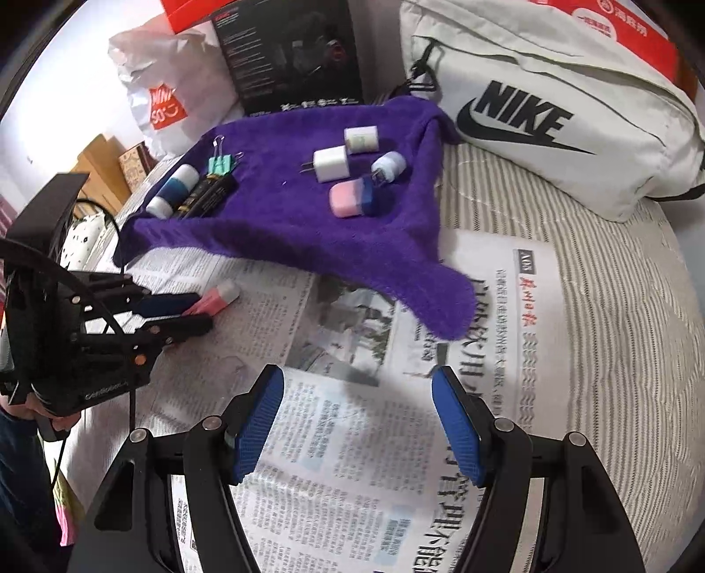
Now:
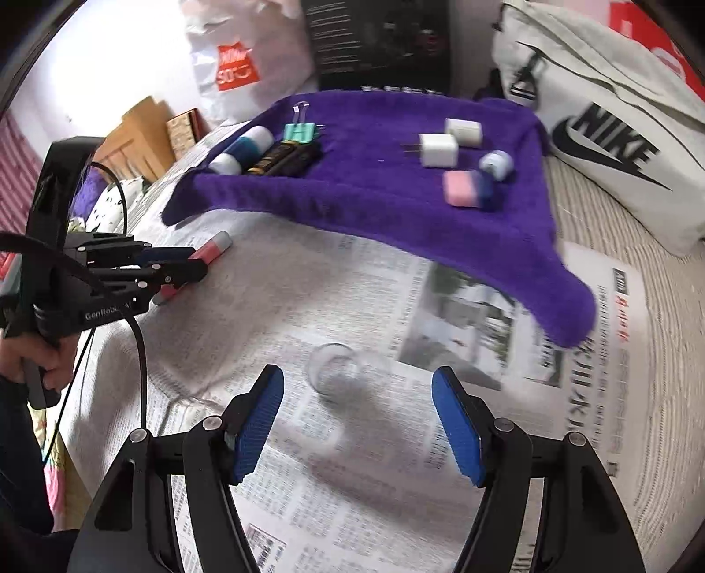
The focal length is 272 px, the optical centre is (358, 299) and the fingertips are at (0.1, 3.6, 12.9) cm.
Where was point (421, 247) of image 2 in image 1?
[305, 263]
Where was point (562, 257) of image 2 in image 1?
[448, 250]
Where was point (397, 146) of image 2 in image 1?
[300, 165]
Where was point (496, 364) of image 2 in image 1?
[373, 362]
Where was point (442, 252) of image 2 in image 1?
[323, 265]
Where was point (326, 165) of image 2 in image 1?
[239, 195]
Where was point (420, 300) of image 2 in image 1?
[305, 310]
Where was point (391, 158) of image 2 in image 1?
[295, 178]
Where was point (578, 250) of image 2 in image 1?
[474, 238]
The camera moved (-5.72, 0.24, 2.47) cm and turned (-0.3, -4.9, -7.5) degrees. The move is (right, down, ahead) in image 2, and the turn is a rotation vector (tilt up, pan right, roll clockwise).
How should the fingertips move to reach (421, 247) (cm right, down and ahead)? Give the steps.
Match in image 1: (305, 263)
Lens distortion: small
With the camera's turn undone = (305, 263) rotated by (0.3, 4.9, 7.5) degrees = (334, 257)
Disparity in x = 334 - 421 = -87 px
Pixels from centre = 334 - 358 = -24 px
Depth = (focal length * move right - pixels from centre * move ahead) / disparity = (272 * (-5.72) - (-24) * 2.47) / (-87) = (-1555.84 - (-59.28)) / (-87) = -1496.56 / (-87) = 17.2 cm
Right of the camera ~ 4.2 cm
Down from the camera ~ -3.4 cm
From the fingertips = (right, down, depth) - fingertips = (4.2, -3.4, 17.2) - (0.1, 3.6, 12.9) = (4.1, -7.0, 4.3) cm
Between the fingers? no
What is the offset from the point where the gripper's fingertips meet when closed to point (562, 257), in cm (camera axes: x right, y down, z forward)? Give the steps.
Match in image 1: (448, 250)
Lens distortion: too large to triangulate
Depth by eye ~ 15.1 cm
Right of the camera ~ 14.5 cm
Down from the camera ~ -3.0 cm
From the fingertips = (right, down, depth) - fingertips = (14.5, -3.0, 15.1) - (0.1, 3.6, 12.9) = (14.4, -6.6, 2.2) cm
Between the fingers? no
